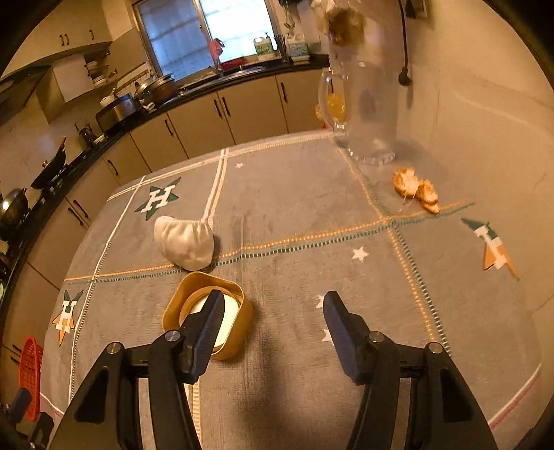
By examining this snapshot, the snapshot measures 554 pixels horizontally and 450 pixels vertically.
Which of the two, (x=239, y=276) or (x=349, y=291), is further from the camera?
(x=239, y=276)

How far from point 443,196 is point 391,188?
3.03 inches

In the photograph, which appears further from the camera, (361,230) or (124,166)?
(124,166)

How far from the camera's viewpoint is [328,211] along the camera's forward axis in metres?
0.232

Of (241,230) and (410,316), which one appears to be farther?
(241,230)

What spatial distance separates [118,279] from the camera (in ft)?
0.761

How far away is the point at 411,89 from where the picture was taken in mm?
360

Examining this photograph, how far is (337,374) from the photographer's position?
0.416 feet

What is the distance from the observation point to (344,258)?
0.621 feet

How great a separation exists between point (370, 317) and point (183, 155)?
155.8 cm

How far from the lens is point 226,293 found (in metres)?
0.182

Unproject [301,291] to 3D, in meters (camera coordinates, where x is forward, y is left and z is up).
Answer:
(0.178, -0.025, -0.045)

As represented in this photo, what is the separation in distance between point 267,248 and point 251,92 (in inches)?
48.76

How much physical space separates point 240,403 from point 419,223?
0.243m

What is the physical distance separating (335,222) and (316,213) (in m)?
0.025

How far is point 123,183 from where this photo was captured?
3.632 ft

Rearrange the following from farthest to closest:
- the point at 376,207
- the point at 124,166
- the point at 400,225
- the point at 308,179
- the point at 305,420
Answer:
the point at 124,166 → the point at 308,179 → the point at 376,207 → the point at 400,225 → the point at 305,420

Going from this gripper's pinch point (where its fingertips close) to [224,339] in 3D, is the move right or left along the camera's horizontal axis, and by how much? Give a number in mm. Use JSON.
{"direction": "left", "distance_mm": 42}

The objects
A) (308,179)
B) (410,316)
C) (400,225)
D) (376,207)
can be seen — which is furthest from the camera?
(308,179)

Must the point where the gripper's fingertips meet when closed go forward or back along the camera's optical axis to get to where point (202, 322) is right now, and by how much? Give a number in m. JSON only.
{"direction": "back", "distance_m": 0.043}

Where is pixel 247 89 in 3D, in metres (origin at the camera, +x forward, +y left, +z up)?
(1.046, 0.156, 0.901)

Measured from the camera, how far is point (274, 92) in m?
1.063

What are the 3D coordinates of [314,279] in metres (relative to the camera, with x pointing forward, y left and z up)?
(0.182, -0.037, -0.036)

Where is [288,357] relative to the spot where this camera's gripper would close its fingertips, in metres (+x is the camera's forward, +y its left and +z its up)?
(0.014, -0.011, -0.054)

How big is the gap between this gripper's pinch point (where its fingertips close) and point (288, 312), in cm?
4.7

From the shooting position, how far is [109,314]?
7.72 inches

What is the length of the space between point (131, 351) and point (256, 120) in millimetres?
1391
